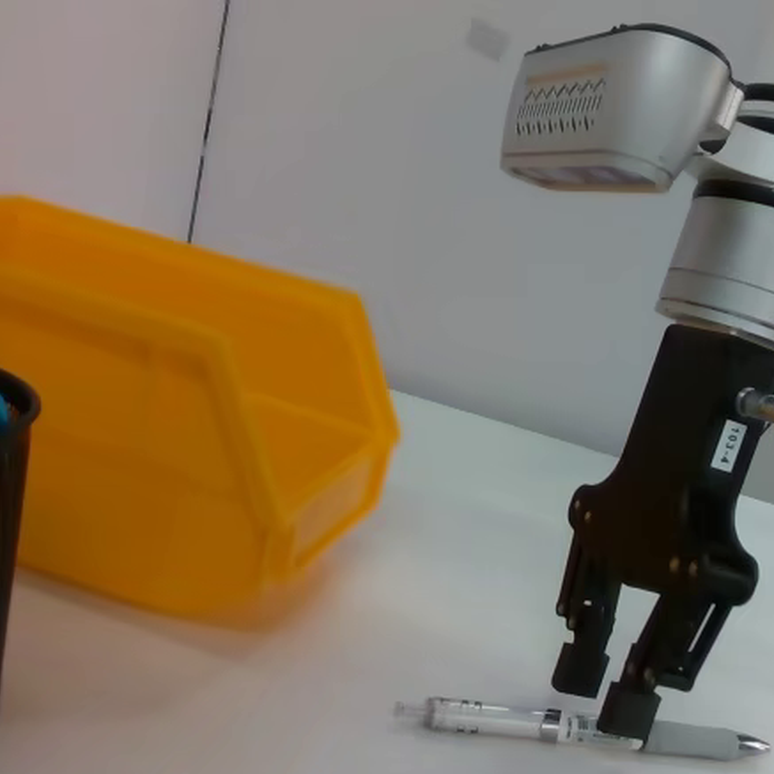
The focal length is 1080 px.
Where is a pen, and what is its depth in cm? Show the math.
Location: (587, 727)
Opposite edges: (394, 709), (769, 749)
Span in the image = sqrt((769 - 394)^2 + (749 - 709)^2) = 377 px
Physical span: about 14.8 cm
Depth = focal length * physical span / span in the image = 1080 * 14.8 / 377 = 42.4 cm
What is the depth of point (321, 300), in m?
0.498
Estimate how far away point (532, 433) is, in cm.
79.2
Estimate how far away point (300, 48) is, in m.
0.783
